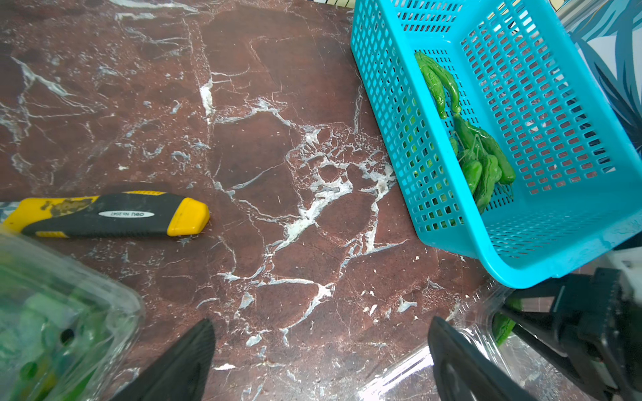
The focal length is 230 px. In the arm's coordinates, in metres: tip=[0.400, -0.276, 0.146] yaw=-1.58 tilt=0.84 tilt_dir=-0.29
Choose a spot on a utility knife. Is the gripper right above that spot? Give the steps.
Utility knife: at (111, 215)
Spot straight below the gripper: (279, 302)
Offset right in the image ~ -0.139 m
Offset up in the image ~ 0.064 m
Image right, in the arm's axes = (cos(yaw), sin(yaw)) = (cos(-1.58), sin(-1.58)) = (-0.009, -1.000)
Image up, in the arm's axes = (-sin(yaw), cos(yaw)) = (1.000, -0.009)
Move = offset right * image right + offset up * image up = -0.139 * (-0.009, -1.000) + 0.064 * (1.000, -0.009) = (0.065, 0.138) m
New position = tip + move = (0.400, -0.276) + (0.065, 0.138) = (0.465, -0.138) m
Distance to move = sqrt(0.065**2 + 0.138**2) = 0.153 m
Lined up (within 0.02 m)? 0.153 >= 0.02, so no
